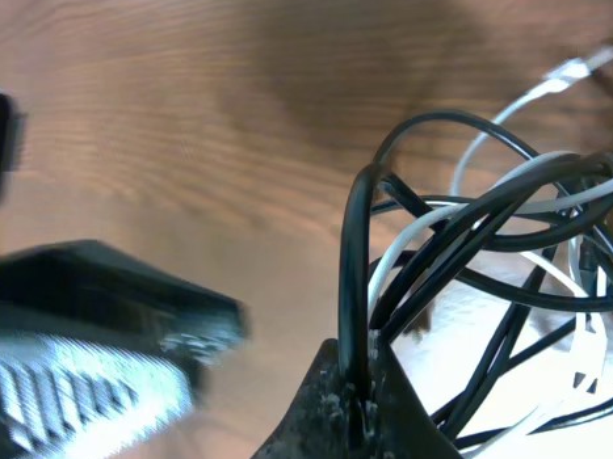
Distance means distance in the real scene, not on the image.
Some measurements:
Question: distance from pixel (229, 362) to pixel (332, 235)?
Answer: About 16.6 centimetres apart.

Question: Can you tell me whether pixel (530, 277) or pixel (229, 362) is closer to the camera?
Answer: Pixel (530, 277) is the nearer one.

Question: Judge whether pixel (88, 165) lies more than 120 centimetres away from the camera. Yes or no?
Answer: no

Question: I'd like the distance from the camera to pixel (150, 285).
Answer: Estimated at 15.5 centimetres.

